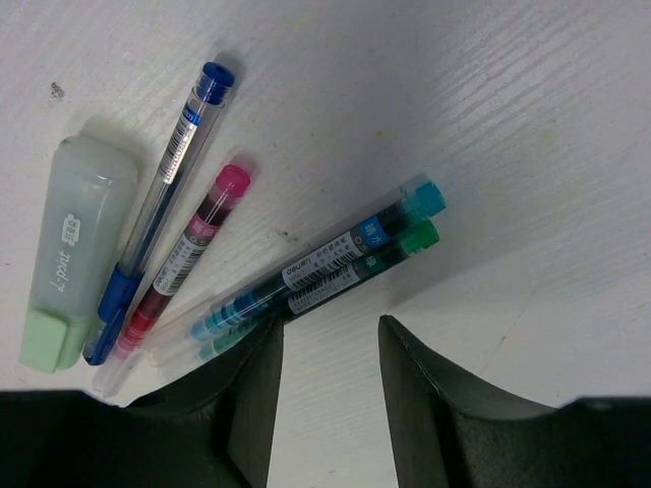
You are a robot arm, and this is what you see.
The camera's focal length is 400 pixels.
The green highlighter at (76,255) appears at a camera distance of 13.7 cm.
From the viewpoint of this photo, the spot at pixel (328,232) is 13.8 cm away.
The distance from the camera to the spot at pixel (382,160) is 12.0 cm.
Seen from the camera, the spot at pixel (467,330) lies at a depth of 16.1 cm.
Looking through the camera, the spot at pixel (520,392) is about 18.3 cm away.
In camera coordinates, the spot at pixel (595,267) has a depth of 13.8 cm.
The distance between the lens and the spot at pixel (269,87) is 11.1 cm.
